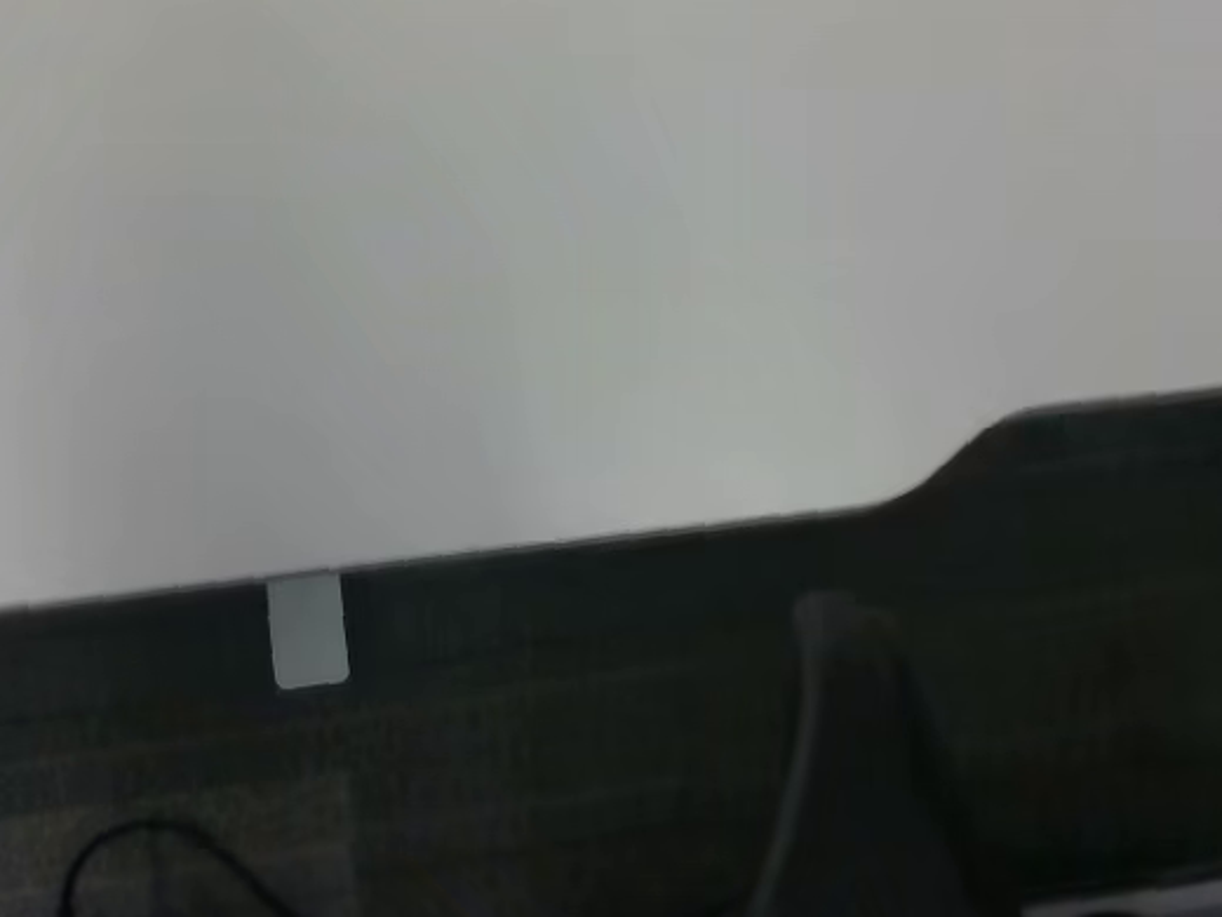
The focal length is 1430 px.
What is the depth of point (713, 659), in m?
1.214
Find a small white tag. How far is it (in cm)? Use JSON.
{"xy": [309, 633], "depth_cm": 119.0}
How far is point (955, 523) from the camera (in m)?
1.295
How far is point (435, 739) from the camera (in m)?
1.179
